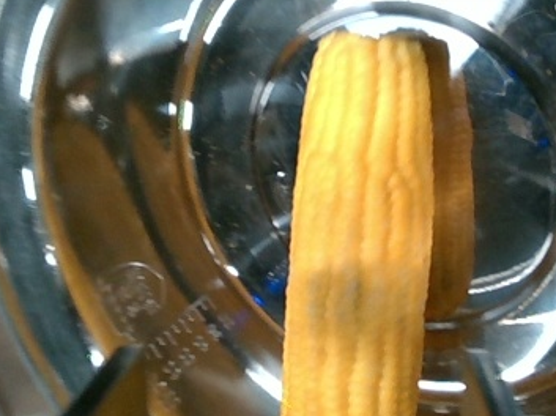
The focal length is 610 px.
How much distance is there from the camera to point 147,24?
206mm

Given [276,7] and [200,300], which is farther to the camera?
[200,300]

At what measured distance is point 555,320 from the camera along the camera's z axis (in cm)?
21.3

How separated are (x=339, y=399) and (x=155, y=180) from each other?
0.114 metres

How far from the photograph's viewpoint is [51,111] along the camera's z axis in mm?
211

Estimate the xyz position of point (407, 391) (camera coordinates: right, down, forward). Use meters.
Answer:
(0.040, 0.056, 0.189)

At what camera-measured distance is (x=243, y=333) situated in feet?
0.869

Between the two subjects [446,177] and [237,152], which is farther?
[237,152]

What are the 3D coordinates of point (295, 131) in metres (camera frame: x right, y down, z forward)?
(0.007, -0.030, 0.236)

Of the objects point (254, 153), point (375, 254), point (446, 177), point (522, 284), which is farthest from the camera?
point (254, 153)

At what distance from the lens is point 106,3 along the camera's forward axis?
0.191 metres

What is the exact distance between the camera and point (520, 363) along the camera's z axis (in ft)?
0.723

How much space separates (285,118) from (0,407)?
370 millimetres

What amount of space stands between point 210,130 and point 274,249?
0.186 ft

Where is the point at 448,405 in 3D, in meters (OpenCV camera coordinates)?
(0.064, 0.074, 0.229)

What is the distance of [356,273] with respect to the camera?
0.177 meters

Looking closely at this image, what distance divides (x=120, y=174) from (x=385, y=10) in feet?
0.383

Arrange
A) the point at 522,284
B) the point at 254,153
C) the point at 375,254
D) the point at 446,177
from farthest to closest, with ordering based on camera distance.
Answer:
the point at 254,153 > the point at 522,284 > the point at 446,177 > the point at 375,254

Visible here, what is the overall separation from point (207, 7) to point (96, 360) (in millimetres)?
135

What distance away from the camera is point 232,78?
23.2 cm

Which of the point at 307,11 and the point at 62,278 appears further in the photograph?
the point at 62,278

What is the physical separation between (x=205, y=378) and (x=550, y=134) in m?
0.160

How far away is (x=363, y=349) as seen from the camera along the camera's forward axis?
18.2 cm
